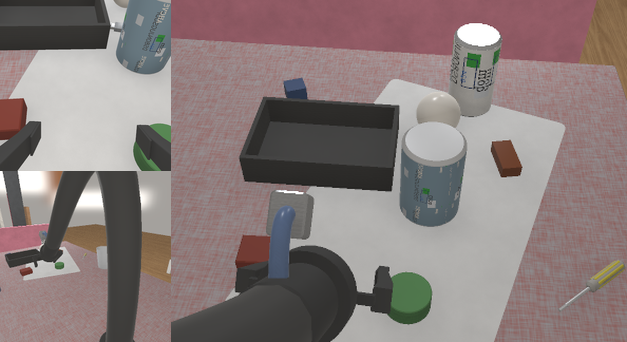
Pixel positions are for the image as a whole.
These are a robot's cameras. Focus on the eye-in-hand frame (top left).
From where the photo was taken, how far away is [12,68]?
25.3 cm

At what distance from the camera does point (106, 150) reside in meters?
0.19

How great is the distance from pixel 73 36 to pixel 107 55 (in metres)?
0.06

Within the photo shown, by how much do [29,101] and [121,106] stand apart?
113 mm

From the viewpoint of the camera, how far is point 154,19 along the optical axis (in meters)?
0.19

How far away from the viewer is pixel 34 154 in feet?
0.61

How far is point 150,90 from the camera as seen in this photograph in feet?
0.80

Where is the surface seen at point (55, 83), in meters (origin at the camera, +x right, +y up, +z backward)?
(-0.040, 0.002, -0.241)

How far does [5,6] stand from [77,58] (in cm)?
18.8

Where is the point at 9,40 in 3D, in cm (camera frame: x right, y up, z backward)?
(-11.1, 6.5, -26.1)

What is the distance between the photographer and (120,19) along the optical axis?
339 mm

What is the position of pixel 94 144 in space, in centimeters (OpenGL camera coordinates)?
(0.9, -6.3, -19.6)

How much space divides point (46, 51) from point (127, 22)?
0.411 feet

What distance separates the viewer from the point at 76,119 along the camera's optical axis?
0.21 meters

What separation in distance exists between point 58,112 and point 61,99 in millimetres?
19

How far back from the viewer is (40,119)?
209 millimetres

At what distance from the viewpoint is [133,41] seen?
0.737 feet
